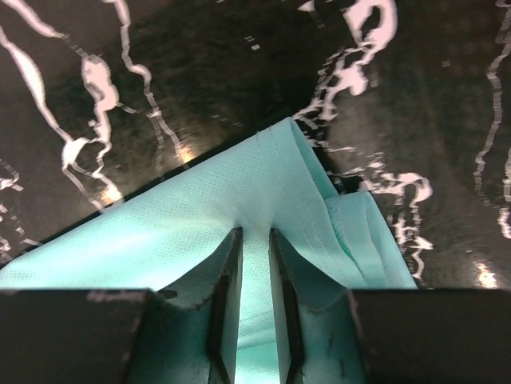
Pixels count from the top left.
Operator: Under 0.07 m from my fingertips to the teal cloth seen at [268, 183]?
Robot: yes
